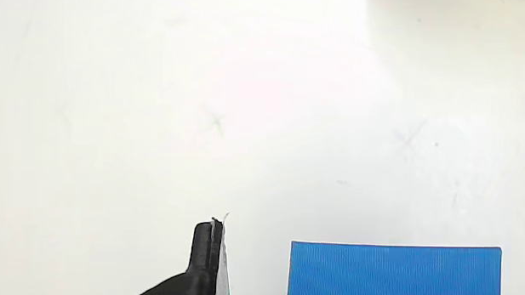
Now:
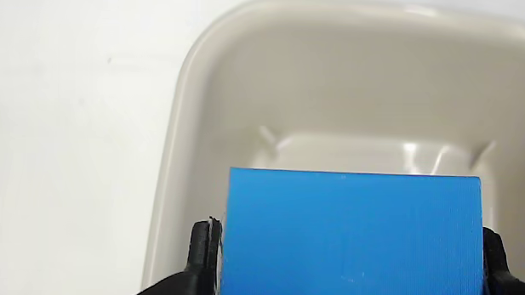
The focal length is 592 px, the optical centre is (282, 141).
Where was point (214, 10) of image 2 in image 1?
out of view
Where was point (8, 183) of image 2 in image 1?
out of view
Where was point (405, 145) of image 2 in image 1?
out of view
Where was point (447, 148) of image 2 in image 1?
out of view
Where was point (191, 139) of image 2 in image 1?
out of view
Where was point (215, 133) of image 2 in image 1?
out of view
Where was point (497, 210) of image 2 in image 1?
out of view
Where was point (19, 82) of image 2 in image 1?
out of view
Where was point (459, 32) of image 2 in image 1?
out of view
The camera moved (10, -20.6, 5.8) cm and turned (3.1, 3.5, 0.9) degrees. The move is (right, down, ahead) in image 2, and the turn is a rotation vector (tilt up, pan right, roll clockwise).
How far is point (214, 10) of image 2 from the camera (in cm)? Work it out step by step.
In image 1: out of view, so can't triangulate
Estimated depth ≈ 37.6 cm
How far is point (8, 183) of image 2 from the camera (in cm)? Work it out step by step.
In image 1: out of view, so can't triangulate
Estimated depth ≈ 33.3 cm
